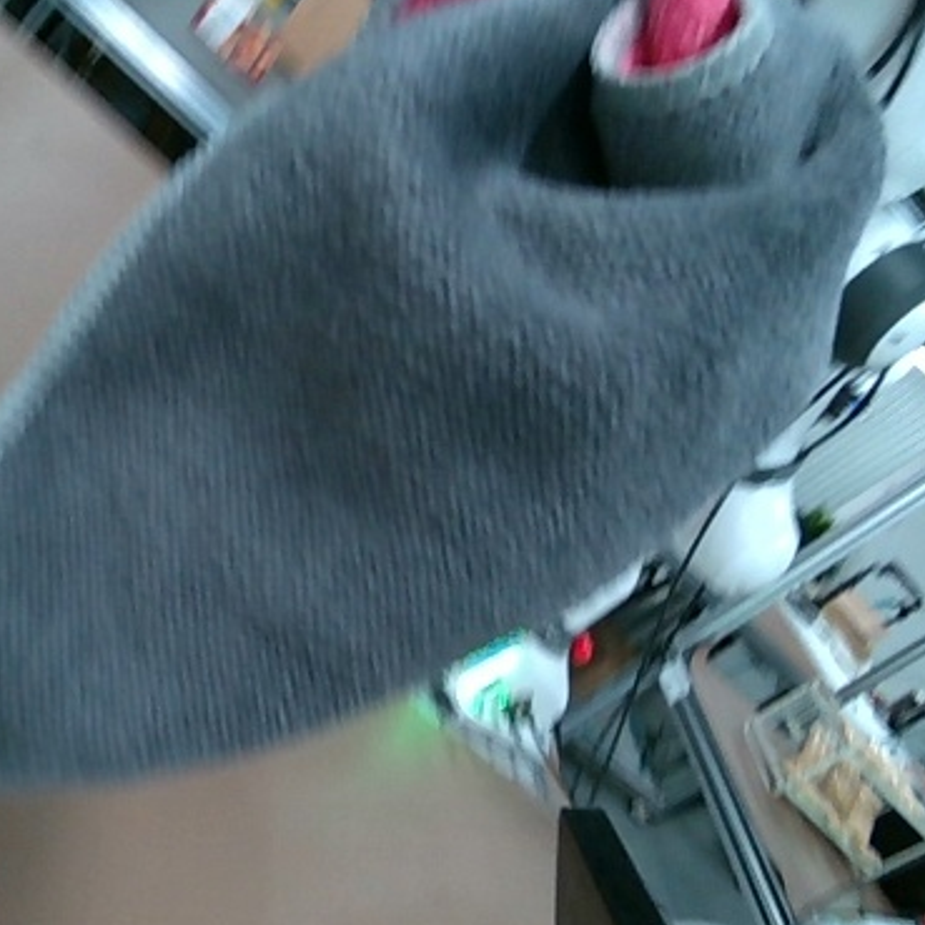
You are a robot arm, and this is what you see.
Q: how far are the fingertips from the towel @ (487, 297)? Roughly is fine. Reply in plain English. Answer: Something like 95 mm.
